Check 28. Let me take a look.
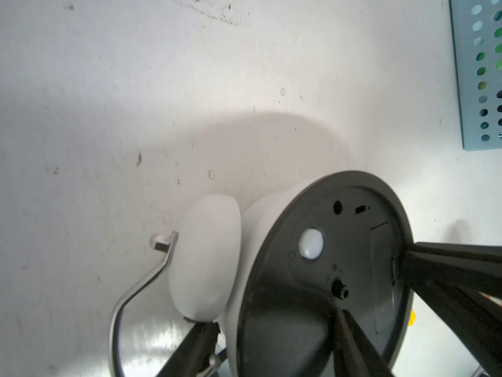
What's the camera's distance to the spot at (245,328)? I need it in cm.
8.2 centimeters
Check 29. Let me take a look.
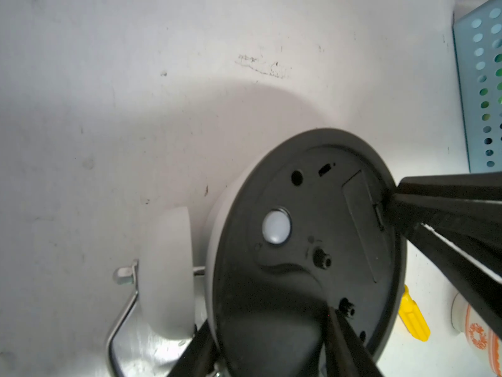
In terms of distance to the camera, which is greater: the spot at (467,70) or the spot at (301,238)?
the spot at (467,70)
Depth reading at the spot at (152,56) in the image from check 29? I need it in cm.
11.2 centimeters
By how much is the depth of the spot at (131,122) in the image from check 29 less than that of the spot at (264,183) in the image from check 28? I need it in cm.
3.4 centimeters
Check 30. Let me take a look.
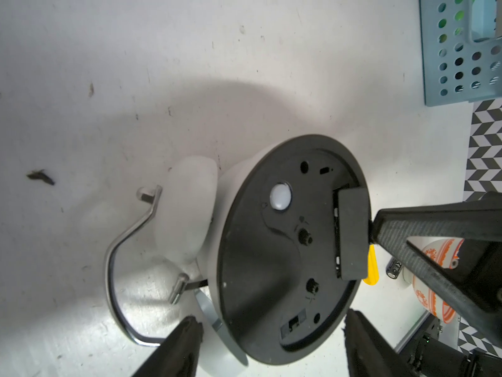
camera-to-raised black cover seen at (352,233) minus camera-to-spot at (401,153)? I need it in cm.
-17.2 centimeters
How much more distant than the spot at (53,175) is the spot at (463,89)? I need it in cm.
18.7 centimeters
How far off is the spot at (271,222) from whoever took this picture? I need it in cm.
10.8 centimeters
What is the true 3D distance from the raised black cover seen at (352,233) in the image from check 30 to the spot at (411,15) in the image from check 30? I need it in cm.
31.0 centimeters
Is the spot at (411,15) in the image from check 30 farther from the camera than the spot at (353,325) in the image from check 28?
yes
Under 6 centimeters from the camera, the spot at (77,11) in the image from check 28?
no
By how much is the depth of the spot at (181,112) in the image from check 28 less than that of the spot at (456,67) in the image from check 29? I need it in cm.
18.3 centimeters
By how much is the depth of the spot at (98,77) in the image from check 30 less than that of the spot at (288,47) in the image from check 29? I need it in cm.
5.6 centimeters
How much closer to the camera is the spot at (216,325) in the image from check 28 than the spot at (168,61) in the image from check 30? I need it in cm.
3.3 centimeters
